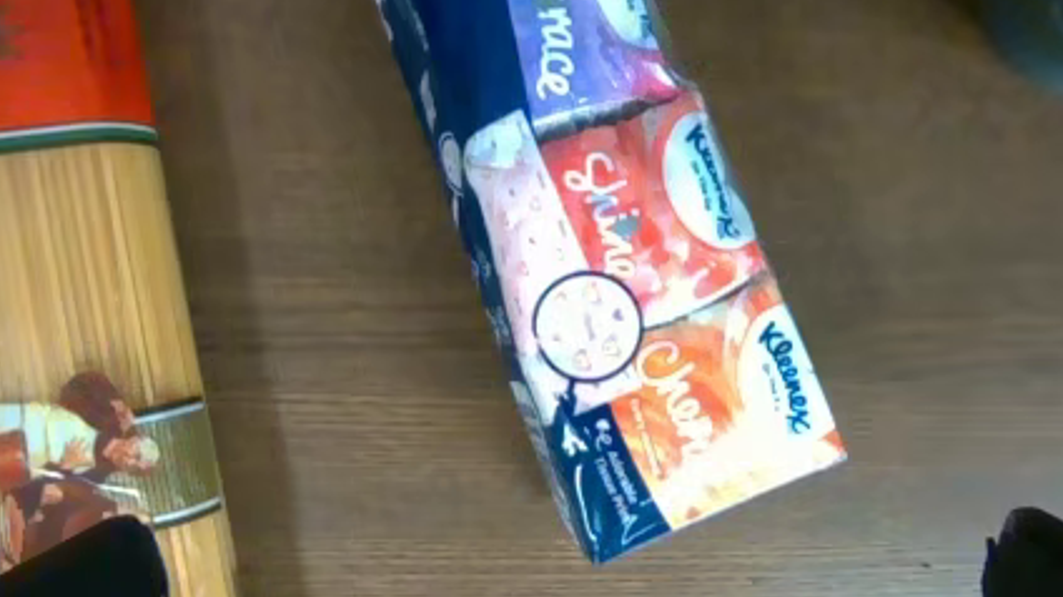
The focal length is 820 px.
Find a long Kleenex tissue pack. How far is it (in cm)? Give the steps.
Pixel: (660, 369)
Endpoints: (450, 195), (699, 97)
Span in pixels = √((699 − 450)² + (195 − 97)²) = 268 px
Real span ≈ 6.9 cm
Distance = focal length × real span ÷ span in pixels = 820 × 6.9 ÷ 268 = 21.1 cm
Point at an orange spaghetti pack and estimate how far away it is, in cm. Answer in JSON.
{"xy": [31, 425], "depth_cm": 20.7}
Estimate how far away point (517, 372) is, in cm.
21.0
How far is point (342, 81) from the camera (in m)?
0.252
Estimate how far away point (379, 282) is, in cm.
25.1
